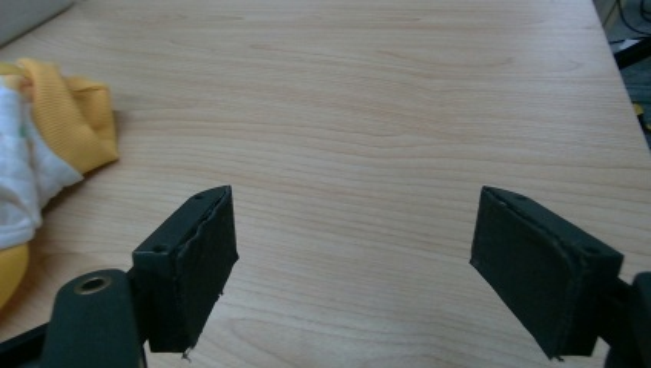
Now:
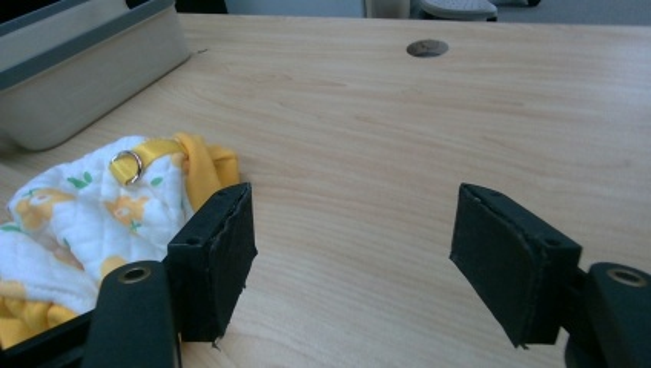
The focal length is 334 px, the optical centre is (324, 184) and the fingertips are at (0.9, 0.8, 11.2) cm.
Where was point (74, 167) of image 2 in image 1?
out of view
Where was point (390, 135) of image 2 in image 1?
[285, 59]
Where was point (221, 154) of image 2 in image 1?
[86, 84]
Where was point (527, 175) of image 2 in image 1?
[418, 79]
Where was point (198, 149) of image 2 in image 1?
[48, 76]
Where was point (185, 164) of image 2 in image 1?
[26, 90]
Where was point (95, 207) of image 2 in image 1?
out of view
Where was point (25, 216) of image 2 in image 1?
out of view
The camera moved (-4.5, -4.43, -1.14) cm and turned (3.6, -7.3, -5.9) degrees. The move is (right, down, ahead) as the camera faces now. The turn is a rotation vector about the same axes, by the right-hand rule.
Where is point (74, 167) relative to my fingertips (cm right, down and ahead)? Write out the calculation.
In image 1: out of view, so can't triangulate
Depth by eye ≈ 21.1 cm
Right of the camera = (x - centre x) · depth / focal length = (74 - 324) · 21.1 / 334 = -15.8 cm
Down from the camera = (y - centre y) · depth / focal length = (167 - 184) · 21.1 / 334 = -1.1 cm
Offset = (right, down, depth) - fingertips = (-15.8, -1.1, 21.1) - (0.9, 0.8, 11.2) = (-16.7, -1.9, 9.9) cm
Between the fingers? no
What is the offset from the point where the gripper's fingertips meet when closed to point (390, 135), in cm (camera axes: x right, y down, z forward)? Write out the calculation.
In image 1: (285, 59)
Lens distortion: small
Corrected for the turn = (285, 59) rotated by (-3.6, 7.3, 5.9) degrees = (340, 82)
Parallax in y = 82 - 135 = -53 px
Pixels from centre = 82 - 184 = -102 px
Depth = (focal length · move down - pixels from centre · move ahead) / parallax = (334 · (-4.43) - (-102) · (-1.14)) / (-53) = (-1479.62 - 116.28) / (-53) = -1595.9 / (-53) = 30.1 cm
Right of the camera = (x - centre x) · depth / focal length = (390 - 324) · 30.1 / 334 = 5.9 cm
Down from the camera = (y - centre y) · depth / focal length = (135 - 184) · 30.1 / 334 = -4.4 cm
Offset = (right, down, depth) - fingertips = (5.9, -4.4, 30.1) - (0.9, 0.8, 11.2) = (5.0, -5.2, 18.9) cm
Between the fingers? no
